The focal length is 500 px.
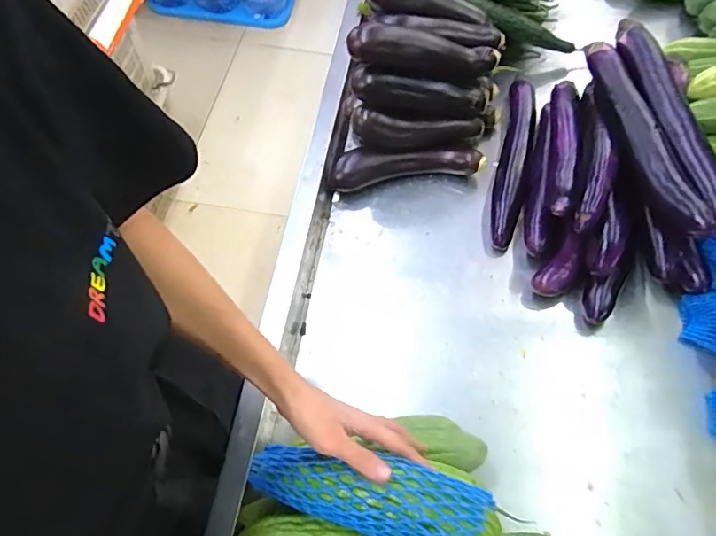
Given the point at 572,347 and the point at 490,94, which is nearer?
the point at 572,347

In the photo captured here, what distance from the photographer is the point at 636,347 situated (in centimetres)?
66.5

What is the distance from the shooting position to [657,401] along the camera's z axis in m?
0.627

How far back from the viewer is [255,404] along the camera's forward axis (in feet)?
1.995

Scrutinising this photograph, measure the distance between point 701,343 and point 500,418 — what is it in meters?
0.283

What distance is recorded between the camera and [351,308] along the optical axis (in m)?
0.741

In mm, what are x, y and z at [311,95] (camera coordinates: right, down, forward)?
(-191, -712, 2066)

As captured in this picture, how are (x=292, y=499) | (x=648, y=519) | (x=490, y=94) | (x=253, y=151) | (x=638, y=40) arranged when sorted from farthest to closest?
(x=253, y=151) > (x=490, y=94) > (x=638, y=40) > (x=648, y=519) > (x=292, y=499)

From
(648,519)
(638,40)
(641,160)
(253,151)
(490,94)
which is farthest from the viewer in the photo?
(253,151)

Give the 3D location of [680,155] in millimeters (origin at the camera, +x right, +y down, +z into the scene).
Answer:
(423, -147, 641)

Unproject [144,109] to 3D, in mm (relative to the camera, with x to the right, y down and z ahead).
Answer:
(-149, -111, 353)

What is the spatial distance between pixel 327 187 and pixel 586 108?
16.81 inches

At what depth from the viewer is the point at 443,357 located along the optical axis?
68.7 cm

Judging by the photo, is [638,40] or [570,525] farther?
[638,40]

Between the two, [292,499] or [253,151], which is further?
[253,151]

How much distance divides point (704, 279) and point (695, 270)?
1.6 cm

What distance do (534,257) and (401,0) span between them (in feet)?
1.418

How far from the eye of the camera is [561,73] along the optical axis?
0.944 m

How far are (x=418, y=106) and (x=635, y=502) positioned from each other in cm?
60.7

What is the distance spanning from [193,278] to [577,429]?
0.497 metres

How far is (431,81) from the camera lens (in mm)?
742

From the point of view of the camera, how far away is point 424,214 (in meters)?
0.799

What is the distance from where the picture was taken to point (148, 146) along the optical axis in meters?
0.367
